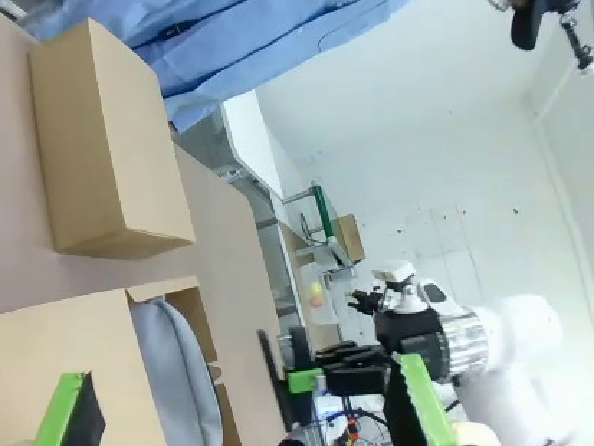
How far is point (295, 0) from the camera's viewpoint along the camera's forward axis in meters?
0.74

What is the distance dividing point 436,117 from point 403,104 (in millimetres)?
363

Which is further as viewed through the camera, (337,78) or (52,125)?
(337,78)

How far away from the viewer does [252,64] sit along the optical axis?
32.46 inches

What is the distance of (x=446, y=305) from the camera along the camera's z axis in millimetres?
609

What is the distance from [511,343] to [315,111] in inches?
116.99

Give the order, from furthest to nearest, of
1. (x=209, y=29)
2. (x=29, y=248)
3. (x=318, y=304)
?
(x=318, y=304) > (x=209, y=29) > (x=29, y=248)

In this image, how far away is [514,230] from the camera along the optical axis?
139.28 inches

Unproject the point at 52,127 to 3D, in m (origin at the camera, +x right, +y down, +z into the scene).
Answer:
(-0.247, -0.099, 0.485)

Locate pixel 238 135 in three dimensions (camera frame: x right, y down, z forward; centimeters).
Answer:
(-17.1, -25.7, 151.5)

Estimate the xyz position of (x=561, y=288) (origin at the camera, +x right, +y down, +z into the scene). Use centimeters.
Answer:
(188.9, 44.9, 336.9)

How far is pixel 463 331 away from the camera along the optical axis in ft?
1.90

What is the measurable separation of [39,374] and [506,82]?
12.751 feet

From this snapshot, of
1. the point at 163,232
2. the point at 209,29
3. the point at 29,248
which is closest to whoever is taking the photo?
the point at 29,248

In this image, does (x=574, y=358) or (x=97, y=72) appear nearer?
(x=97, y=72)

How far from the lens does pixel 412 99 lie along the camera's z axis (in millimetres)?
3543

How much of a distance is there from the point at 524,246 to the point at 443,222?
0.62 metres

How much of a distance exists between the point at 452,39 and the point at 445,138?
2.967ft

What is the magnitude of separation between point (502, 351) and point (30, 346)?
0.52 m

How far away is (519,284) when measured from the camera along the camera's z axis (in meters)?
3.43

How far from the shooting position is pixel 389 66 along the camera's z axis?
3.17 metres

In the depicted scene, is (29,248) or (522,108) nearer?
(29,248)

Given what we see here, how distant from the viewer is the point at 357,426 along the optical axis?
7.626 feet
